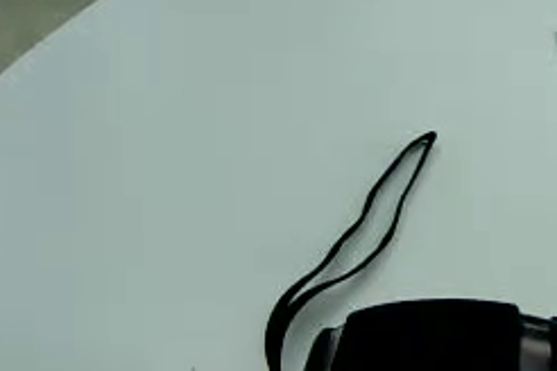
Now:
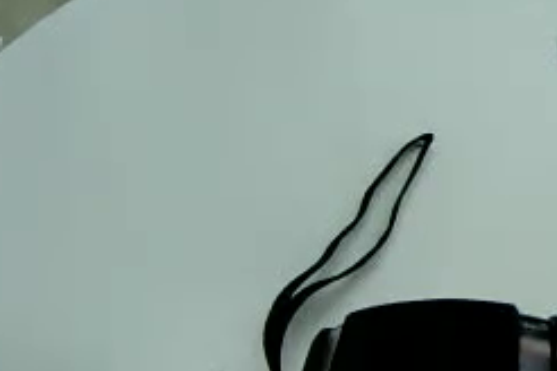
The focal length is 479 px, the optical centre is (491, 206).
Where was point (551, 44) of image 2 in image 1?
[548, 35]
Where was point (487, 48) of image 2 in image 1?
[489, 45]
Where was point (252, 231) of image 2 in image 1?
[247, 236]
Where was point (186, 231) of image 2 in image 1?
[184, 238]
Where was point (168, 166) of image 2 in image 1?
[168, 176]
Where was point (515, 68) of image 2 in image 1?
[517, 64]
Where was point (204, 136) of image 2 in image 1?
[203, 145]
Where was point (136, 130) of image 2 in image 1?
[138, 142]
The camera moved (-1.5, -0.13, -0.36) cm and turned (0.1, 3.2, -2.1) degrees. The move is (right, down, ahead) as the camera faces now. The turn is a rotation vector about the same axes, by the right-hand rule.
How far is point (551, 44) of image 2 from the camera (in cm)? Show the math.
Same point in image 1: (548, 35)
Lens distortion: too large to triangulate
Estimated depth ~ 43.0 cm
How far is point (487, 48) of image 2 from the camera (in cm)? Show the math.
Same point in image 1: (489, 45)
Lens distortion: too large to triangulate
Estimated depth ~ 37.9 cm
